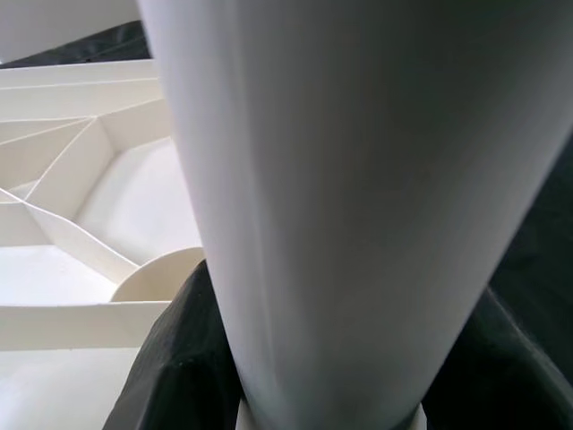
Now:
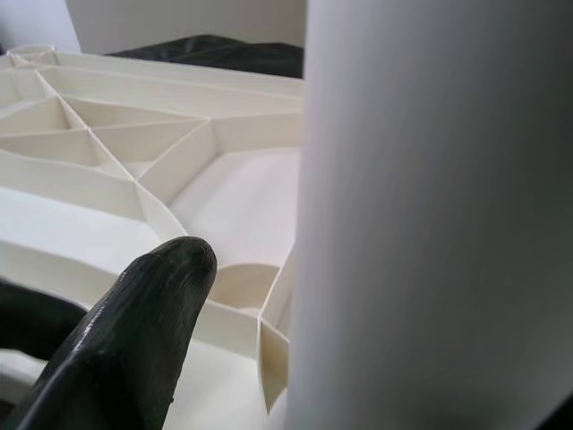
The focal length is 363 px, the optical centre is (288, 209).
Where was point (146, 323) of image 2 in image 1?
on the gripper
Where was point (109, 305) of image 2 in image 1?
on the gripper
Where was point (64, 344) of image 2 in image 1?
on the gripper
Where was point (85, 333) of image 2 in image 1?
out of view
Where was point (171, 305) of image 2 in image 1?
on the gripper
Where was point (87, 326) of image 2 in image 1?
out of view
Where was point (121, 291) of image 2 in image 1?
on the gripper
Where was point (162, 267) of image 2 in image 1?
on the gripper
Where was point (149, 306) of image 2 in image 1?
on the gripper
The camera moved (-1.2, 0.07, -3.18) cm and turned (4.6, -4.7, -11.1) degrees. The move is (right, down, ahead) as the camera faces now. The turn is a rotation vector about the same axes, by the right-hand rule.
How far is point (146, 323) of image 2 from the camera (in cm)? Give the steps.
In image 1: it moves with the camera, so can't triangulate
Depth by eye ~ 6.4 cm
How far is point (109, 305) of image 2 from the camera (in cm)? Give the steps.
In image 1: it moves with the camera, so can't triangulate
Depth by eye ~ 6.5 cm
